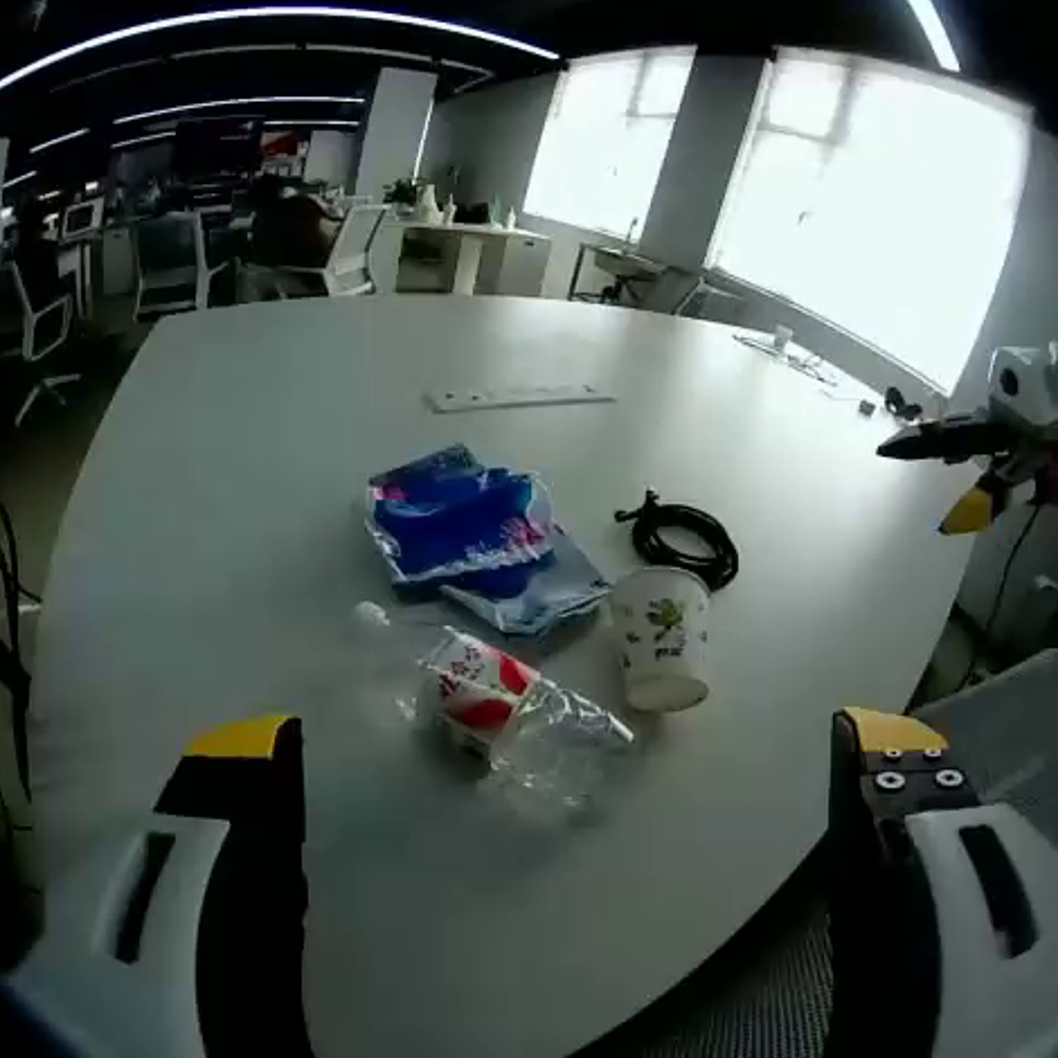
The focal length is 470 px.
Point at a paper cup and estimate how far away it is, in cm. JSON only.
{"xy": [660, 602], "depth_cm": 29.7}
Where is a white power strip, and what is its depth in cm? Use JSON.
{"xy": [570, 392], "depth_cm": 69.6}
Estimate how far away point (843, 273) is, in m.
2.074
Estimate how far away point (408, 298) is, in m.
0.972
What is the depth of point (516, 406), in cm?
61.6
